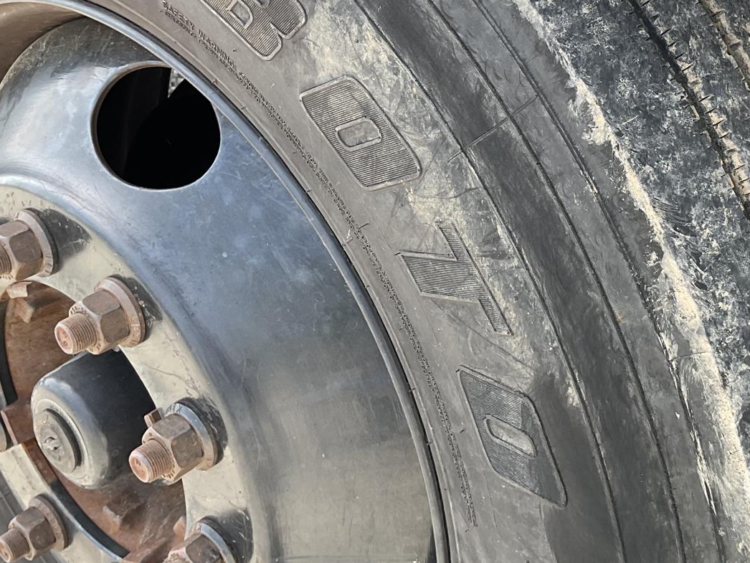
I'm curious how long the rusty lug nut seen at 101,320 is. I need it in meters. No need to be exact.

Roughly 0.05 m

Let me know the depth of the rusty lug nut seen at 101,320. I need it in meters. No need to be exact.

Roughly 0.85 m

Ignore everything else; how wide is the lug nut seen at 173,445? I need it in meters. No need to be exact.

Roughly 0.04 m

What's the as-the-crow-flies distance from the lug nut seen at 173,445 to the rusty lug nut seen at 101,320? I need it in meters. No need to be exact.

Roughly 0.08 m

